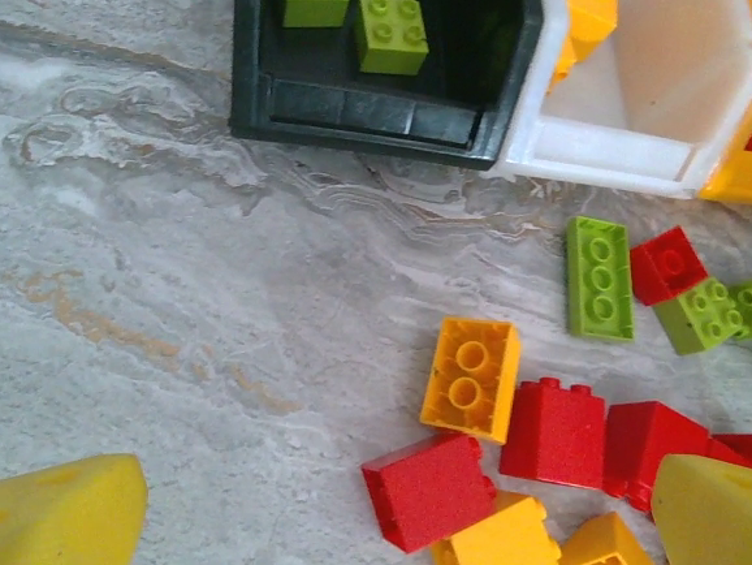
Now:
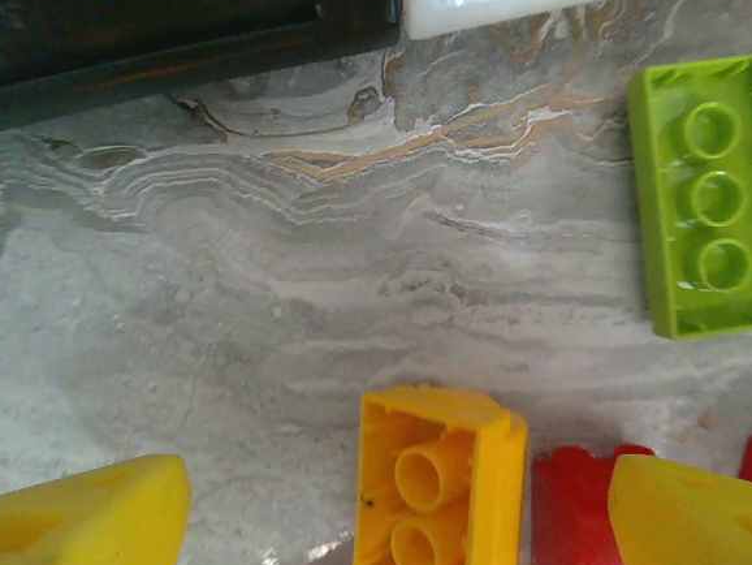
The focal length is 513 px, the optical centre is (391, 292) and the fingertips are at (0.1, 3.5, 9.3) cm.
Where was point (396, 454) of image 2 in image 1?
[459, 346]
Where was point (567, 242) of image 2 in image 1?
[534, 286]
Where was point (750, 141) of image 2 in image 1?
[614, 259]
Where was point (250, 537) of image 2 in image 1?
[350, 398]
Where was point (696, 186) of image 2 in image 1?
[593, 271]
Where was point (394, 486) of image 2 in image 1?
[456, 361]
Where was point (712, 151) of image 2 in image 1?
[601, 258]
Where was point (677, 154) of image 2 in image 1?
[586, 256]
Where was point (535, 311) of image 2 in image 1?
[516, 314]
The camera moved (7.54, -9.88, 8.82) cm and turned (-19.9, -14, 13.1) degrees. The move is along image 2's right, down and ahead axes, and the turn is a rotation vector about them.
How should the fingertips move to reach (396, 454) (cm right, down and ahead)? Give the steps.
Same point in image 1: (459, 346)
Lens distortion: small
With the camera's turn undone = (459, 346) rotated by (19.9, 14, -13.1) degrees = (588, 129)
Parallax in y = 129 - 454 = -325 px
Pixels from centre = 129 - 292 = -163 px
Depth = (focal length * move down - pixels from centre * move ahead) / parallax = (513 * (-9.88) - (-163) * 8.82) / (-325) = (-5068.44 - (-1437.66)) / (-325) = -3630.78 / (-325) = 11.2 cm
Right of the camera = (x - centre x) * depth / focal length = (396 - 391) * 11.2 / 513 = 0.1 cm
Down from the camera = (y - centre y) * depth / focal length = (454 - 292) * 11.2 / 513 = 3.5 cm
Offset = (right, down, depth) - fingertips = (0.1, 3.5, 11.2) - (0.1, 3.5, 9.3) = (0.0, 0.0, 1.9) cm
Between the fingers? no
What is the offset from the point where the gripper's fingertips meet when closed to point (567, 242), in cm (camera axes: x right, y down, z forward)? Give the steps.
Same point in image 1: (534, 286)
Lens distortion: small
With the camera's turn undone = (534, 286) rotated by (19.9, 14, -13.1) degrees = (673, 32)
Parallax in y = 32 - 242 = -210 px
Pixels from centre = 32 - 292 = -260 px
Depth = (focal length * move down - pixels from centre * move ahead) / parallax = (513 * (-9.88) - (-260) * 8.82) / (-210) = (-5068.44 - (-2293.2)) / (-210) = -2775.24 / (-210) = 13.2 cm
Right of the camera = (x - centre x) * depth / focal length = (567 - 391) * 13.2 / 513 = 4.5 cm
Down from the camera = (y - centre y) * depth / focal length = (242 - 292) * 13.2 / 513 = -1.3 cm
Offset = (right, down, depth) - fingertips = (4.5, -1.3, 13.2) - (0.1, 3.5, 9.3) = (4.4, -4.8, 3.9) cm
Between the fingers? no
